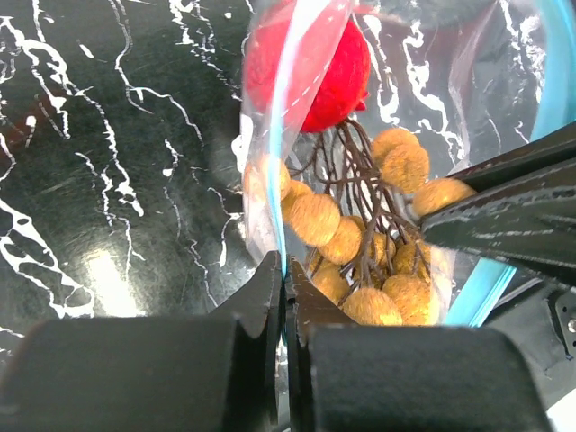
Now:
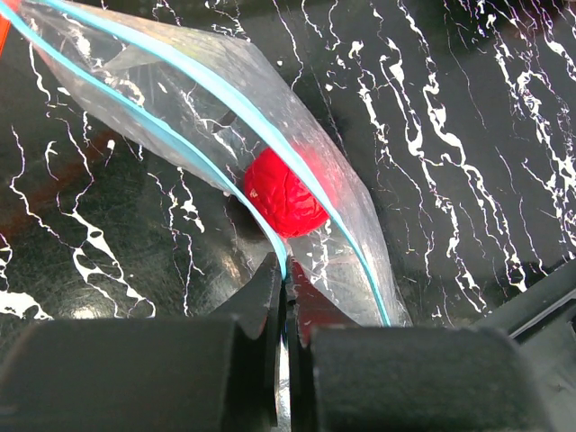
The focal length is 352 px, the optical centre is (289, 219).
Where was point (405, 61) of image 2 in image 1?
[383, 7]
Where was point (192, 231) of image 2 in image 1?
[130, 215]
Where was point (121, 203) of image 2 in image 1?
[48, 187]
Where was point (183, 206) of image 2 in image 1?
[118, 188]
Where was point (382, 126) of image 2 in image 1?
hidden
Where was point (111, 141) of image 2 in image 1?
[31, 118]
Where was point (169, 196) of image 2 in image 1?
[102, 178]
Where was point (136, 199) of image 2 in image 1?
[65, 182]
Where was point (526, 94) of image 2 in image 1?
[530, 43]
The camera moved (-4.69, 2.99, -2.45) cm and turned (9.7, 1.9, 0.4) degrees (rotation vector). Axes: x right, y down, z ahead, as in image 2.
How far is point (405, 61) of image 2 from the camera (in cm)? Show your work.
In image 1: (383, 7)
Lens distortion: small
Without the rotation = (383, 7) rotated by (-9.7, -1.9, -0.4) degrees = (362, 82)
Parallax in x = 362 - 405 = -43 px
Pixels from centre = 362 - 289 = 73 px
Depth = (focal length · move right - pixels from centre · move ahead) / parallax = (352 · (-4.69) - 73 · (-2.45)) / (-43) = (-1650.88 - (-178.85)) / (-43) = -1472.03 / (-43) = 34.2 cm
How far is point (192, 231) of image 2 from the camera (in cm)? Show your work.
In image 1: (130, 215)
Lens distortion: small
Without the rotation = (130, 215) rotated by (-9.7, -1.9, -0.4) degrees = (114, 277)
Parallax in x = 114 - 192 = -78 px
Pixels from centre = 114 - 289 = -175 px
Depth = (focal length · move right - pixels from centre · move ahead) / parallax = (352 · (-4.69) - (-175) · (-2.45)) / (-78) = (-1650.88 - 428.75) / (-78) = -2079.63 / (-78) = 26.7 cm
